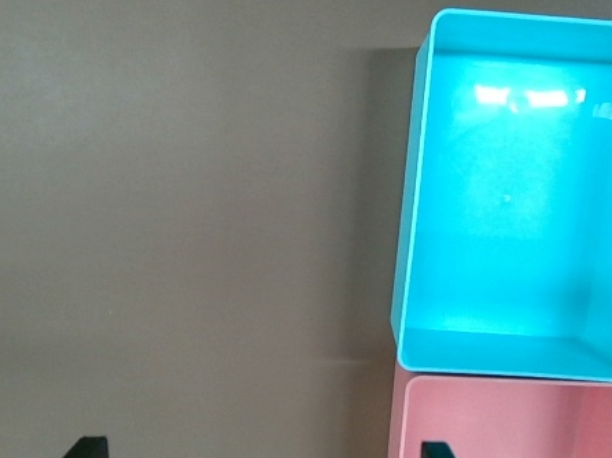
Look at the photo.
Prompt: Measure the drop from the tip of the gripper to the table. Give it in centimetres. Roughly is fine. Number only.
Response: 42

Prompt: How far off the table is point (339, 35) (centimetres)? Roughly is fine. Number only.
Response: 0

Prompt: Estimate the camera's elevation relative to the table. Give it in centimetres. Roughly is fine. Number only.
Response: 57

